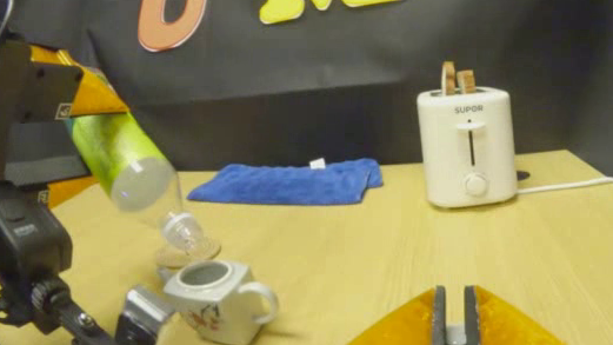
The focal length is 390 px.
- depth to the spot at (612,62): 516 millimetres.
- the blue cloth located at (287,183) depth: 727 millimetres.
- sensor-to-spot at (359,313) distance: 301 millimetres.
- how much farther the spot at (232,86) is than the spot at (608,107): 392 millimetres.
